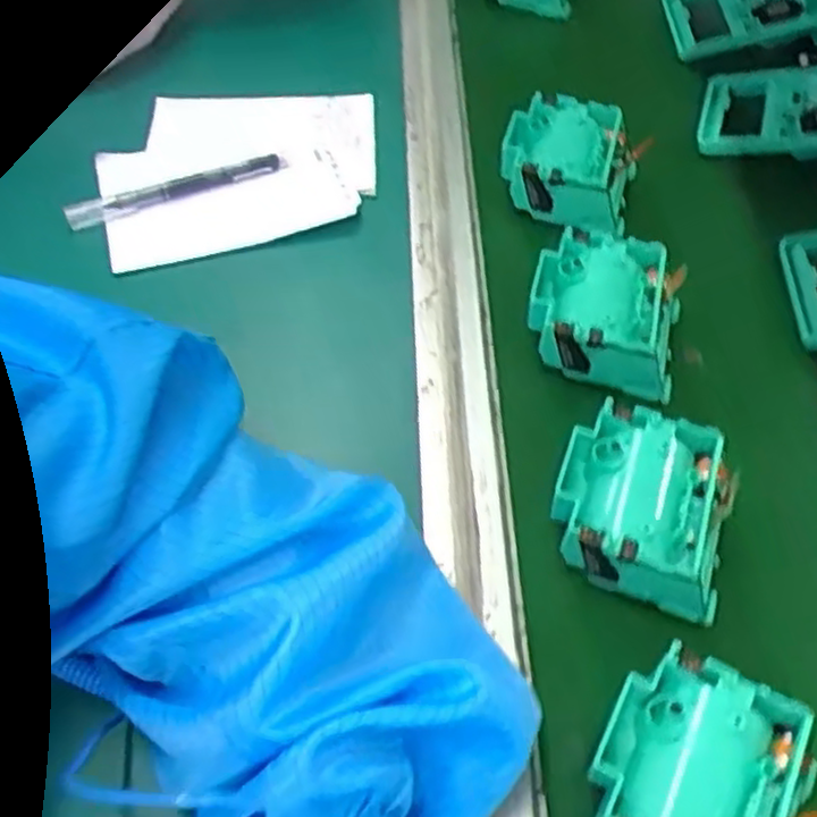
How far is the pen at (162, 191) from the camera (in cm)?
52.5
